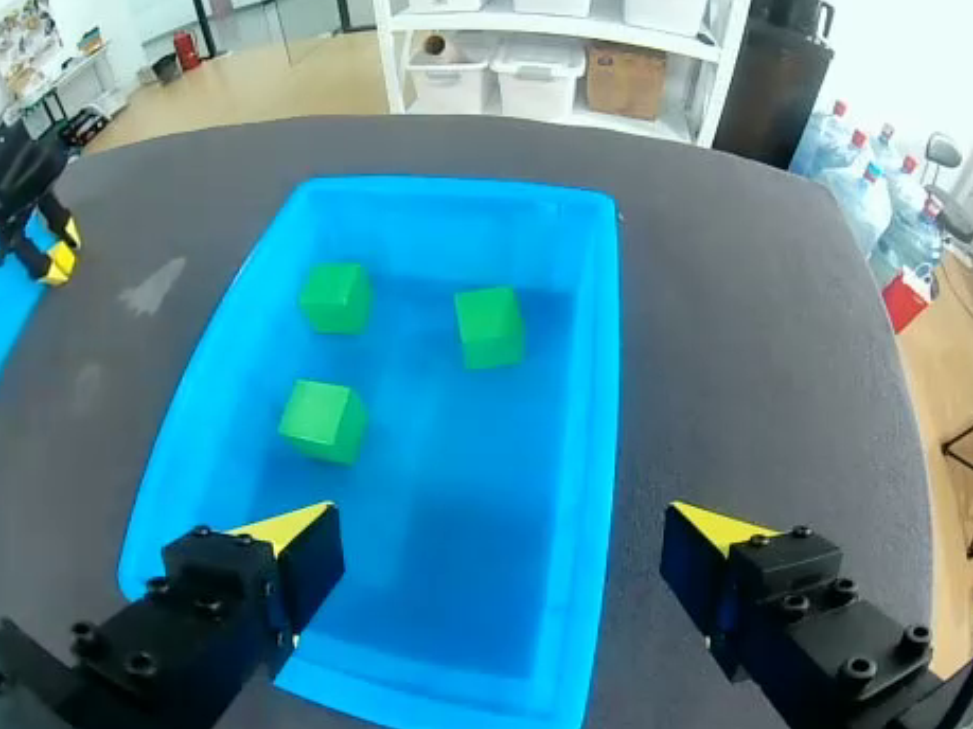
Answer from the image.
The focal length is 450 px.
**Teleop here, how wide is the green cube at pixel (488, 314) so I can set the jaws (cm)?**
Around 2.9 cm

